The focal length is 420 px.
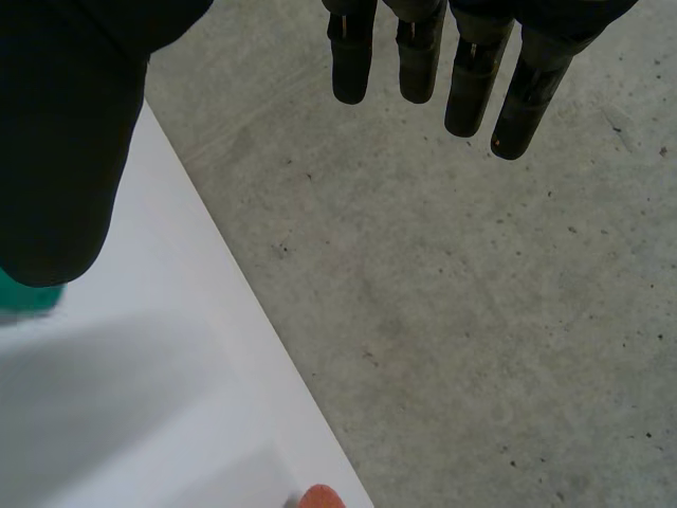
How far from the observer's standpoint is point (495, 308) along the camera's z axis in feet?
1.937

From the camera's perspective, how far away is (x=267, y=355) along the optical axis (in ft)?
1.871

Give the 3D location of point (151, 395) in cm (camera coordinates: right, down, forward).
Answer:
(-14.5, 11.5, 32.8)

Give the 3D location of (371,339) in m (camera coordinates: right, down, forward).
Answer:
(0.055, 0.132, 0.622)

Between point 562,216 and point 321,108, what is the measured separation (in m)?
0.382

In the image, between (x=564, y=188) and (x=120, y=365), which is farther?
(x=564, y=188)

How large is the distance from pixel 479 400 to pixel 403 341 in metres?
0.135

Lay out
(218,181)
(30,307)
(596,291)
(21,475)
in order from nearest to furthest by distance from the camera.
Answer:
1. (21,475)
2. (30,307)
3. (596,291)
4. (218,181)

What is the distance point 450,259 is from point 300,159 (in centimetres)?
27.0

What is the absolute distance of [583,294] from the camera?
1.868 ft

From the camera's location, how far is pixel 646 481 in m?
0.555

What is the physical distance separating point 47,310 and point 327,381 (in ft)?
1.403

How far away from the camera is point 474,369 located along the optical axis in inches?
23.45

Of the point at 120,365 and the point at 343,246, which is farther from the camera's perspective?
the point at 343,246

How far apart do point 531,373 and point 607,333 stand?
0.374 ft

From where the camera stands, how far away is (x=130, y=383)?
12.43 inches

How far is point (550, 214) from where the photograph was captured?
22.73 inches

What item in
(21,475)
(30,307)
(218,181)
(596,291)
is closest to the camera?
(21,475)

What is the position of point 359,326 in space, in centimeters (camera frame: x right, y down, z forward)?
(3.6, 11.4, 62.6)

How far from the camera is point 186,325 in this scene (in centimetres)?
42.8

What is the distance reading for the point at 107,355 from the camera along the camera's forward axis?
310 mm

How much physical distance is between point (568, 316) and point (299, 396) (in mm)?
391
